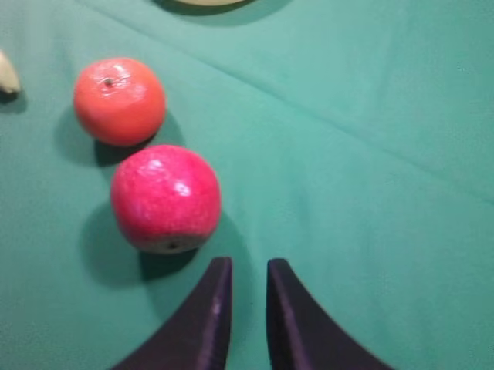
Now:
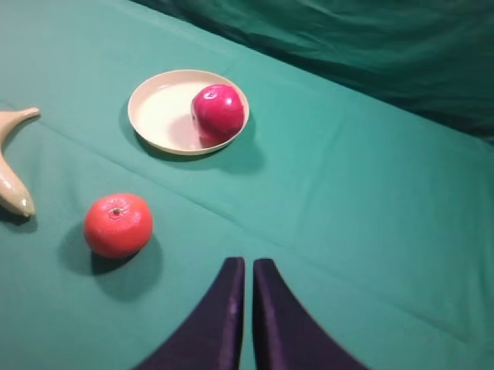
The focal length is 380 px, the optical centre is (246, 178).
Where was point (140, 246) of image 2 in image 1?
[151, 129]
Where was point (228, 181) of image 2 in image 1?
[268, 39]
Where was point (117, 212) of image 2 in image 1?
[110, 83]
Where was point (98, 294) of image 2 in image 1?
[104, 188]
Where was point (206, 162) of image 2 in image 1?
[238, 14]
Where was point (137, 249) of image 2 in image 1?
[149, 133]
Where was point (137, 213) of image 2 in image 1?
[138, 85]
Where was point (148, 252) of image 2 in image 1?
[165, 137]
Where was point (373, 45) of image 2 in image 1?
out of view
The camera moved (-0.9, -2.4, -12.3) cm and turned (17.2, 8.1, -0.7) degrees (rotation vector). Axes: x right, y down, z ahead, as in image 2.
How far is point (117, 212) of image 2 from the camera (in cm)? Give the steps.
In image 1: (110, 83)
Lens distortion: small
Corrected for the turn = (110, 83) rotated by (-17.2, -8.1, 0.7) degrees = (51, 195)
Shift in x = 51 - 117 = -66 px
Pixels from centre = 51 - 246 = -195 px
Depth = (focal length · move right - pixels from centre · move ahead) / shift = (380 · (-0.9) - (-195) · (-12.3)) / (-66) = (-342 - 2398.5) / (-66) = -2740.5 / (-66) = 41.5 cm
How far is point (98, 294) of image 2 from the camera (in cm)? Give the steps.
In image 1: (104, 188)
Lens distortion: small
Corrected for the turn = (104, 188) rotated by (-17.2, -8.1, 0.7) degrees = (27, 309)
Shift in x = 27 - 98 = -71 px
Pixels from centre = 27 - 246 = -219 px
Depth = (focal length · move right - pixels from centre · move ahead) / shift = (380 · (-0.9) - (-219) · (-12.3)) / (-71) = (-342 - 2693.7) / (-71) = -3035.7 / (-71) = 42.8 cm
